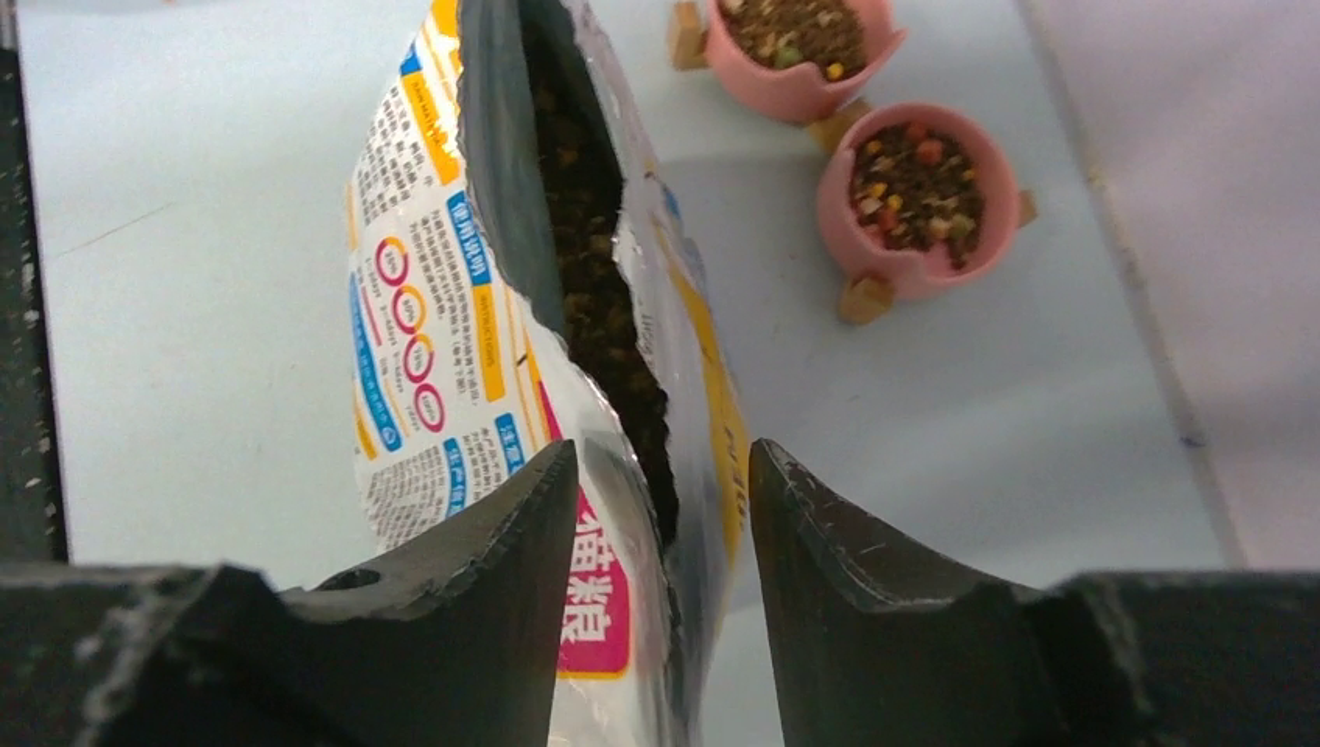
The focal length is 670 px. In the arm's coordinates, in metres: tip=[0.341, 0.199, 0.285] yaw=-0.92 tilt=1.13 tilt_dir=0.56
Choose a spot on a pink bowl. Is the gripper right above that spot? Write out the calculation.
Pink bowl: at (923, 276)
Going straight down, the gripper lands at: (581, 505)
Error right in the picture ≈ 0.201 m
Error up in the picture ≈ 0.136 m
Picture right, in the arm's axes = (cos(yaw), sin(yaw)) = (cos(-0.92), sin(-0.92)) = (0.606, -0.796)
Picture up, in the arm's axes = (-sin(yaw), cos(yaw)) = (0.796, 0.606)
Move = error right * picture right + error up * picture up = 0.201 * (0.606, -0.796) + 0.136 * (0.796, 0.606) = (0.230, -0.078) m
Target = tip + move = (0.341, 0.199) + (0.230, -0.078) = (0.571, 0.121) m
Length of the move = sqrt(0.230^2 + (-0.078)^2) = 0.243 m
Lined up (within 0.02 m)? 0.243 >= 0.02, so no
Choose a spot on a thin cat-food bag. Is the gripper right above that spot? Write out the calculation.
Thin cat-food bag: at (473, 389)
Going straight down, the gripper lands at: (581, 505)
Error right in the picture ≈ -0.050 m
Error up in the picture ≈ 0.029 m
Picture right, in the arm's axes = (cos(yaw), sin(yaw)) = (cos(-0.92), sin(-0.92)) = (0.606, -0.796)
Picture up, in the arm's axes = (-sin(yaw), cos(yaw)) = (0.796, 0.606)
Move = error right * picture right + error up * picture up = -0.050 * (0.606, -0.796) + 0.029 * (0.796, 0.606) = (-0.007, 0.057) m
Target = tip + move = (0.341, 0.199) + (-0.007, 0.057) = (0.334, 0.256) m
Length of the move = sqrt((-0.007)^2 + 0.057^2) = 0.057 m
Lined up (within 0.02 m)? 0.057 >= 0.02, so no
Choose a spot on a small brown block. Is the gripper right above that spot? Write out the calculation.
Small brown block: at (867, 294)
Going straight down, the gripper lands at: (581, 505)
Error right in the picture ≈ 0.171 m
Error up in the picture ≈ 0.129 m
Picture right, in the arm's axes = (cos(yaw), sin(yaw)) = (cos(-0.92), sin(-0.92)) = (0.606, -0.796)
Picture up, in the arm's axes = (-sin(yaw), cos(yaw)) = (0.796, 0.606)
Move = error right * picture right + error up * picture up = 0.171 * (0.606, -0.796) + 0.129 * (0.796, 0.606) = (0.206, -0.058) m
Target = tip + move = (0.341, 0.199) + (0.206, -0.058) = (0.547, 0.141) m
Length of the move = sqrt(0.206^2 + (-0.058)^2) = 0.214 m
Lined up (within 0.02 m)? 0.214 >= 0.02, so no
